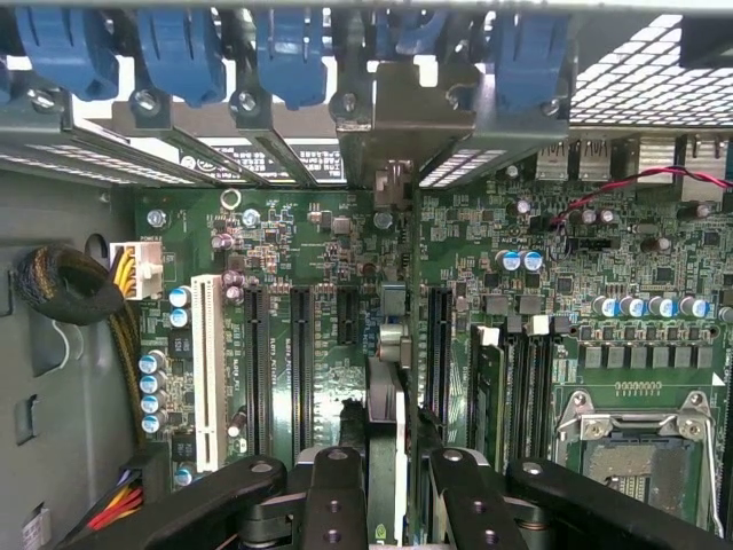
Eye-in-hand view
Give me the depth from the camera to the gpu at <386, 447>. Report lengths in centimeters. Approximately 13.3 cm
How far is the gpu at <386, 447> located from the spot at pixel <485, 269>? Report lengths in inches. Approximately 3.9 in
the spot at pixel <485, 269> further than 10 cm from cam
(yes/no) Yes
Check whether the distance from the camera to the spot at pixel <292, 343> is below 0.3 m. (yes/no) Yes
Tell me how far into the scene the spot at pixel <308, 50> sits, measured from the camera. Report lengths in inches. Approximately 3.0 in
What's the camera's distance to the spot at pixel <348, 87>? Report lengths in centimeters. Approximately 8.9 cm
